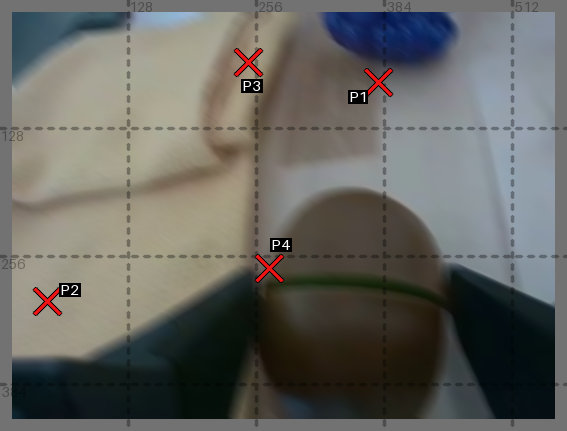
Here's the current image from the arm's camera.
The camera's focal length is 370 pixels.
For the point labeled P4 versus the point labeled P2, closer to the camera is the point labeled P4.
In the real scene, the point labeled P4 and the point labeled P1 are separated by thirteen centimetres, point to point.
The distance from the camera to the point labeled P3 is eighteen centimetres.
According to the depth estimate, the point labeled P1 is eighteen centimetres from the camera.
